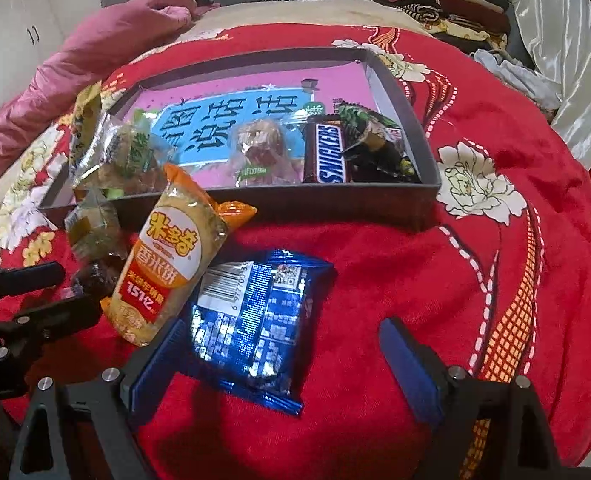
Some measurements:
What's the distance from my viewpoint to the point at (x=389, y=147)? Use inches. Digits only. 5
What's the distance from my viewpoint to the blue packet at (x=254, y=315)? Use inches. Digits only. 4
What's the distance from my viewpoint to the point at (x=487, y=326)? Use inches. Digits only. 4
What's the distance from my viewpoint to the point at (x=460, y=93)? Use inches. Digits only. 8
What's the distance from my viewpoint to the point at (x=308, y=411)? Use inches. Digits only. 4
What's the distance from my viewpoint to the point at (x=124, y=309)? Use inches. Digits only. 4
